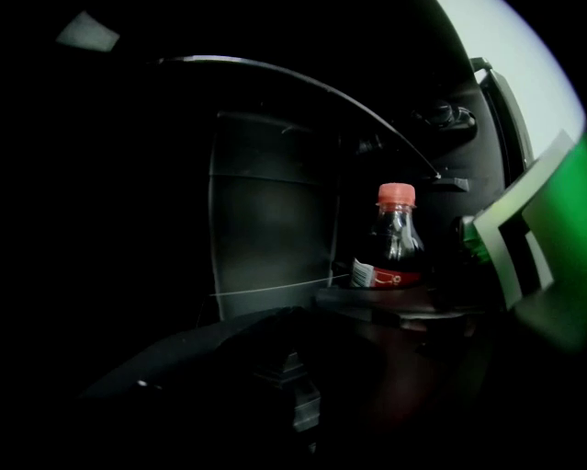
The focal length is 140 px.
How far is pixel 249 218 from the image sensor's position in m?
0.244

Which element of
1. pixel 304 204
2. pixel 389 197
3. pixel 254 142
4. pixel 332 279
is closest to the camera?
pixel 389 197

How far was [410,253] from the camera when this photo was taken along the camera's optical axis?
0.269 feet

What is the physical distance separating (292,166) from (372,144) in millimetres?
149

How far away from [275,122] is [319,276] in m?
0.346

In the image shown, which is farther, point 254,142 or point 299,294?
point 299,294

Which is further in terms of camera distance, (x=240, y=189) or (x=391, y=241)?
(x=240, y=189)

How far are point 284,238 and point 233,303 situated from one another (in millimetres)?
166

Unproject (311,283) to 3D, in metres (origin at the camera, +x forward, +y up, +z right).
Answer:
(0.316, -0.116, 0.043)

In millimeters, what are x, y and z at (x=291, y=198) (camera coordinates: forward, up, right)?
(268, 73, -4)

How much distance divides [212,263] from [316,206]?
0.771 feet

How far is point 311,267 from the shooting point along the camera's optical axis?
0.311 metres

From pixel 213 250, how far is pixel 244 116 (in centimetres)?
25.5

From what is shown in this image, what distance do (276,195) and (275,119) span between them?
0.507 feet

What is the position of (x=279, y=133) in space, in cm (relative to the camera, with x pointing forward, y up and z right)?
(23.3, 19.6, -2.7)

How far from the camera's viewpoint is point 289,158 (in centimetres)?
25.0

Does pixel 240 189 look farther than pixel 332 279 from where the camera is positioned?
No

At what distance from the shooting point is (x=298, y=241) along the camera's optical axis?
0.945 ft

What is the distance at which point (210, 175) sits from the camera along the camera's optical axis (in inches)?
8.09

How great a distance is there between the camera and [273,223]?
263mm

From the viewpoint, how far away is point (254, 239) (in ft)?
0.830

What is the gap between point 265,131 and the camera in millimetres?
223

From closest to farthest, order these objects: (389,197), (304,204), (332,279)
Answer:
(389,197)
(304,204)
(332,279)
